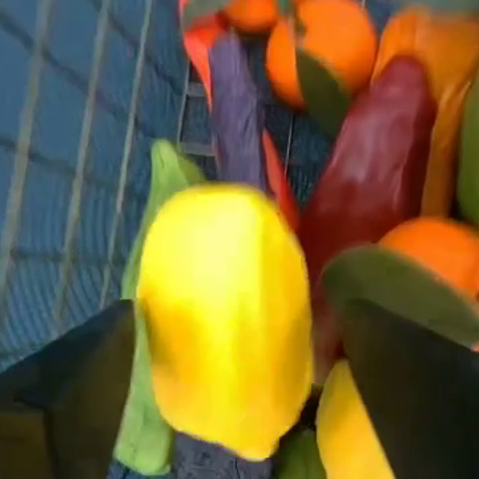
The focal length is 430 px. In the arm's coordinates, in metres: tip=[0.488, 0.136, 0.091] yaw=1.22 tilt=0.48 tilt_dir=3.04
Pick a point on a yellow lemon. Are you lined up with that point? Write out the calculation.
Yellow lemon: pixel (222, 300)
Going straight down, the gripper lands at: (238, 319)
Gap right in the image: about -0.003 m
Gap up in the image: about 0.005 m
Image right, in the arm's axes = (cos(yaw), sin(yaw)) = (cos(1.22), sin(1.22)) = (0.344, 0.939)
Image up, in the arm's axes = (-sin(yaw), cos(yaw)) = (-0.939, 0.344)
Move = gap right * image right + gap up * image up = -0.003 * (0.344, 0.939) + 0.005 * (-0.939, 0.344) = (-0.006, -0.001) m
Target = tip + move = (0.488, 0.136) + (-0.006, -0.001) = (0.482, 0.135) m
Distance to move = sqrt((-0.006)^2 + (-0.001)^2) = 0.006 m
Lined up (within 0.02 m)? 0.006 < 0.02, so yes
